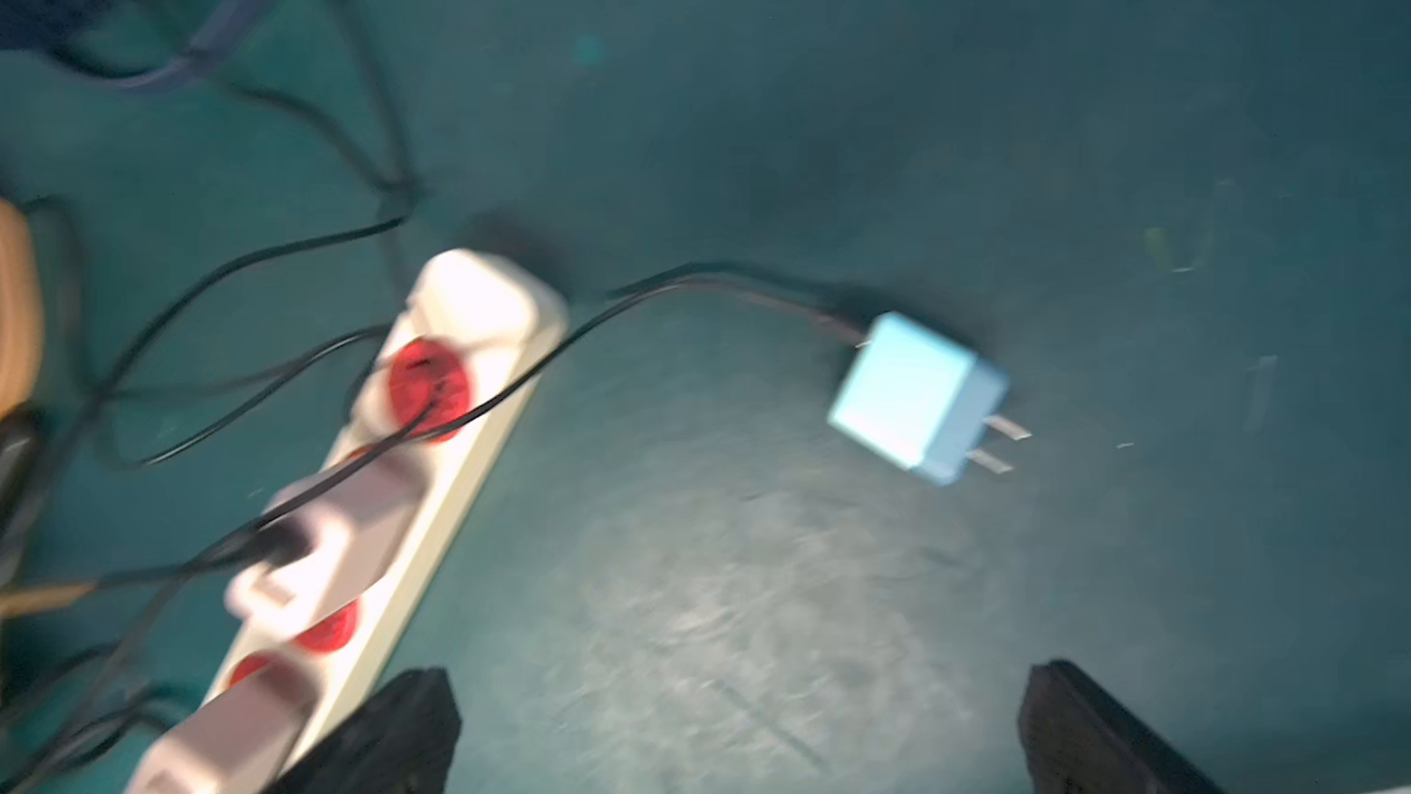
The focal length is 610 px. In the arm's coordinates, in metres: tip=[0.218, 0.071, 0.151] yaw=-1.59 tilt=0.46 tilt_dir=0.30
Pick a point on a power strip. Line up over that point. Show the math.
Power strip: at (482, 313)
Spot straight below the gripper: (791, 496)
Error right in the picture ≈ -0.113 m
Error up in the picture ≈ 0.065 m
Picture right, in the arm's axes = (cos(yaw), sin(yaw)) = (cos(-1.59), sin(-1.59)) = (-0.019, -1.000)
Picture up, in the arm's axes = (-sin(yaw), cos(yaw)) = (1.000, -0.019)
Move = error right · picture right + error up · picture up = -0.113 · (-0.019, -1.000) + 0.065 · (1.000, -0.019) = (0.067, 0.112) m
Goal = tip + move = (0.218, 0.071) + (0.067, 0.112) = (0.285, 0.183) m
Distance to move = √(0.067² + 0.112²) = 0.131 m
Lined up already (within 0.02 m)? 0.131 ≥ 0.02, so no
